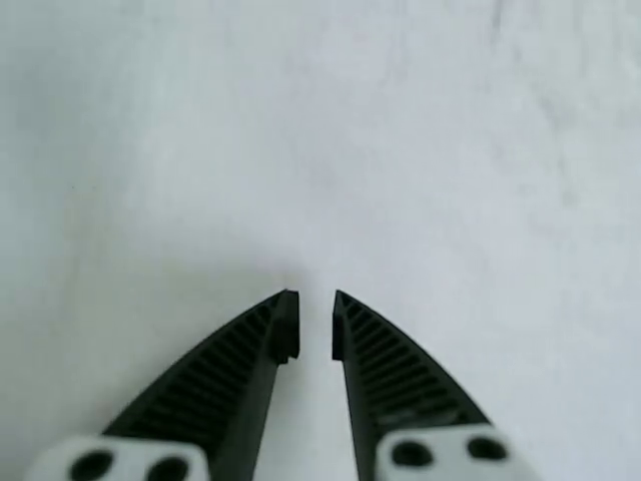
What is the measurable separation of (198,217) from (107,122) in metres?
0.044

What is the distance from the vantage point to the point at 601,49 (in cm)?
15.1

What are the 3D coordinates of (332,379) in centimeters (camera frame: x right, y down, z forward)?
(0.4, 4.3, 13.8)

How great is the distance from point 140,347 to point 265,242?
0.050 meters

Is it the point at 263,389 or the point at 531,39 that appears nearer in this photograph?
the point at 263,389

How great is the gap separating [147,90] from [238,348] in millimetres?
94

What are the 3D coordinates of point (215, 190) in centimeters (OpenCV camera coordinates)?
(-3.4, -1.5, 14.6)

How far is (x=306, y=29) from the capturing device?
153 mm

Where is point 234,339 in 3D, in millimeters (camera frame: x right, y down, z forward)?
(-21, 24, 110)

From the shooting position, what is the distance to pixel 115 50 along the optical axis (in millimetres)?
152

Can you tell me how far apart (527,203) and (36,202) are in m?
0.156

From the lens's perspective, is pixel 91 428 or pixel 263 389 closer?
pixel 263 389

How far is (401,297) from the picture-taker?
0.141m

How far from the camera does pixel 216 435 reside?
82 millimetres

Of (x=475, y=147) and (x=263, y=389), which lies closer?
(x=263, y=389)

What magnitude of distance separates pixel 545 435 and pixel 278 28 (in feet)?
0.506

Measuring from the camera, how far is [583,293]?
141mm

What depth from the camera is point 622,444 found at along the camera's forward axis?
0.136 m

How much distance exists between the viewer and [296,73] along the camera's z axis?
15.1 centimetres

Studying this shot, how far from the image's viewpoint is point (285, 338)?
122mm

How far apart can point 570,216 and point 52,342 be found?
0.166 meters
